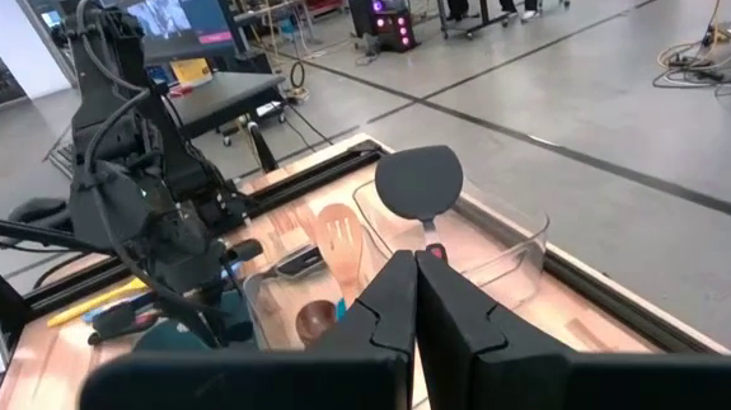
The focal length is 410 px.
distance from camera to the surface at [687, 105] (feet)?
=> approximately 7.9 feet
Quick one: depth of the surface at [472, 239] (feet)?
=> approximately 2.0 feet
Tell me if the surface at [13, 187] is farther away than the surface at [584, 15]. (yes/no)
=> no
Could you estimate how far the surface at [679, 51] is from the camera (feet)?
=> approximately 10.0 feet
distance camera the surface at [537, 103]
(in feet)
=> approximately 9.6 feet
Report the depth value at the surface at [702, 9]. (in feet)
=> approximately 11.9 feet
